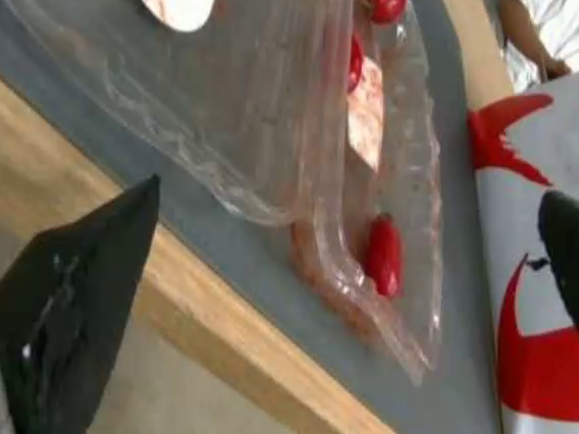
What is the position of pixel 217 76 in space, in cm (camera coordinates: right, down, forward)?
(-2.8, -4.1, 19.3)

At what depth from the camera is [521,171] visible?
1.447 ft

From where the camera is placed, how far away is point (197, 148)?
176mm

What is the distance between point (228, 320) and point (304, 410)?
0.169 ft

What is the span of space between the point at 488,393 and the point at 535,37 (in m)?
1.74

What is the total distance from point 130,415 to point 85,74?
865 millimetres

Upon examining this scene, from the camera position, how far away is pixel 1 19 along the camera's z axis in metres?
0.13

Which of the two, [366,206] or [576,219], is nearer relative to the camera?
[576,219]

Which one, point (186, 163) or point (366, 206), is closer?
point (186, 163)

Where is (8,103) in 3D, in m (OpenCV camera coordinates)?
(-0.071, -0.022, 0.127)

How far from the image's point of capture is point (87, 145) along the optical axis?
0.14 meters

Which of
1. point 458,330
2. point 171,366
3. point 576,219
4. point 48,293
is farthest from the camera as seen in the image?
point 171,366

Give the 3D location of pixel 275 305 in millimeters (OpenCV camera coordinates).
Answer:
(-5, 26, 197)

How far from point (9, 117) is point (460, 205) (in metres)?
0.38

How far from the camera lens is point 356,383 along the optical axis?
0.23 metres

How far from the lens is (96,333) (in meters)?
0.10

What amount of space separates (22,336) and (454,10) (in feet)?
1.99

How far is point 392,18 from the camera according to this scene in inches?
12.20

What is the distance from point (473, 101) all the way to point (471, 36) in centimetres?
11.9

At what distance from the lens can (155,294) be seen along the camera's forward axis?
15.4 cm

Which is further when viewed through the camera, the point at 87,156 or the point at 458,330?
the point at 458,330

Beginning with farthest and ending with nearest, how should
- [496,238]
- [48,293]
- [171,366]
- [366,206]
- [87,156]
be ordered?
[171,366]
[496,238]
[366,206]
[87,156]
[48,293]

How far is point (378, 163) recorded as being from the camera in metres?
0.28
